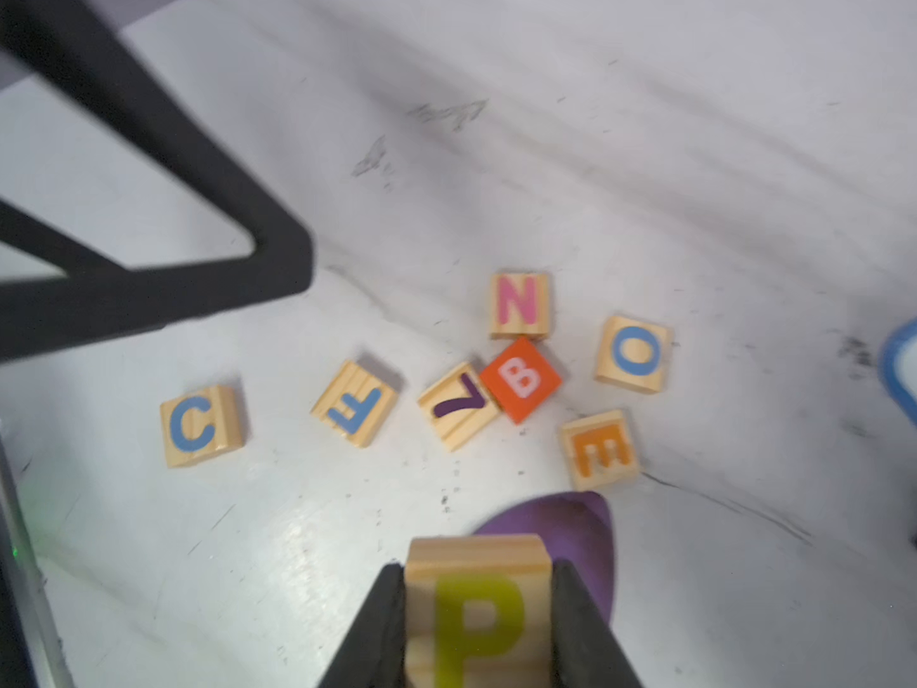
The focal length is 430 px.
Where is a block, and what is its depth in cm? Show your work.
Position in the image: (200, 419)
Opposite edges: (189, 394), (210, 457)
Span in the image = √((210 - 189)² + (457 - 394)²) = 66 px
Actual span ≈ 3.1 cm
Depth = focal length · actual span / span in the image = 430 · 3.1 / 66 = 20.2 cm
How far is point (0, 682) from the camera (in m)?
0.19
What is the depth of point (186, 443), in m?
0.20
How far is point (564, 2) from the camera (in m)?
0.28
